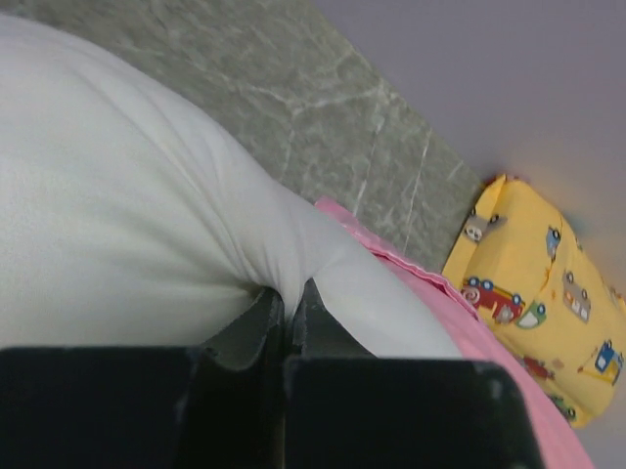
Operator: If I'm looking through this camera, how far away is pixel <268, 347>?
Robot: 0.079 m.
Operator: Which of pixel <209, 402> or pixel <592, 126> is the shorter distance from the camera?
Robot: Pixel <209, 402>.
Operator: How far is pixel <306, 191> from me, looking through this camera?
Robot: 0.506 m.
